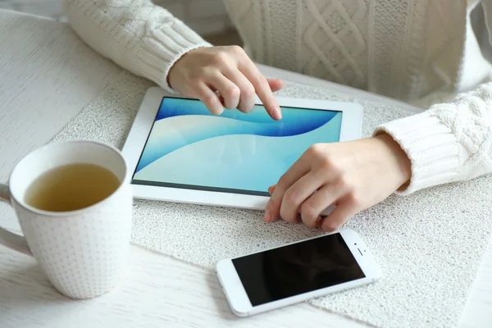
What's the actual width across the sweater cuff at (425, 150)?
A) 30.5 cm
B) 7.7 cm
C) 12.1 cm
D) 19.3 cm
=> B)
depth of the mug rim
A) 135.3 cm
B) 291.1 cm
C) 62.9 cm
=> C)
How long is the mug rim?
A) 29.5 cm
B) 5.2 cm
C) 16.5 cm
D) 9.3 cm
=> D)
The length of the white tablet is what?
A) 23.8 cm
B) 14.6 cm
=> A)
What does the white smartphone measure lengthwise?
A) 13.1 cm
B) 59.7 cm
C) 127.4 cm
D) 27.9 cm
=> A)
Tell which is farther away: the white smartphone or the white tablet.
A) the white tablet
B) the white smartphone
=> A)
